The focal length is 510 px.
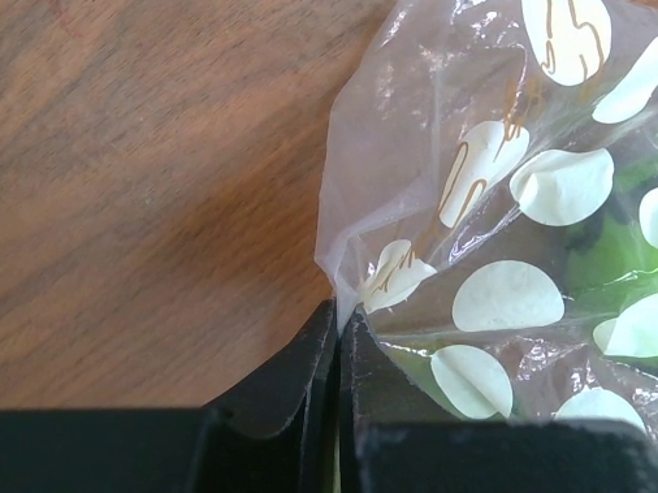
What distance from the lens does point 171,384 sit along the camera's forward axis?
20.2 centimetres

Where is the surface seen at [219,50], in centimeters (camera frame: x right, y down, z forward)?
(-3.6, -6.5, 16.8)

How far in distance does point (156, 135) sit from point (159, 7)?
0.041 metres

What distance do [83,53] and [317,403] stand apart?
0.139 metres

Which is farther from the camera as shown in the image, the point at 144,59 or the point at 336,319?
the point at 144,59

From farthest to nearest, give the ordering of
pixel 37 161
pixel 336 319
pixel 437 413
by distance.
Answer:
1. pixel 37 161
2. pixel 336 319
3. pixel 437 413

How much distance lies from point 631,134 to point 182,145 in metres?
0.151

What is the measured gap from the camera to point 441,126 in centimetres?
15.9

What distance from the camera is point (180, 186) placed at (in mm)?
180

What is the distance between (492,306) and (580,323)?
1.23 inches

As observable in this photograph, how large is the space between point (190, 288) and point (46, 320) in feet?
0.166

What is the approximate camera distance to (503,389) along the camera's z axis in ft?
0.513

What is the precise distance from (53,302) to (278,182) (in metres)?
0.089

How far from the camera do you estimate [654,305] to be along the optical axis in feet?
0.503

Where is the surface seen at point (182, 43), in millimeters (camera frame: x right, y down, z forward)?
(-47, -66, 166)

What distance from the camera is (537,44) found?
148mm

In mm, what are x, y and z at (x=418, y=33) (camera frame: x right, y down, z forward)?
(29, -70, 161)

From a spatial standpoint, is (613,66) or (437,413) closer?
(437,413)

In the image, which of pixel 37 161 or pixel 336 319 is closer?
pixel 336 319

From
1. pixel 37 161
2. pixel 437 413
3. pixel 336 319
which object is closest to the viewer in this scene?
pixel 437 413

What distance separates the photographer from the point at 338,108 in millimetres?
177

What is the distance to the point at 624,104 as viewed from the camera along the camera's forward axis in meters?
0.157

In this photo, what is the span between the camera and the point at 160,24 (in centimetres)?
16.3
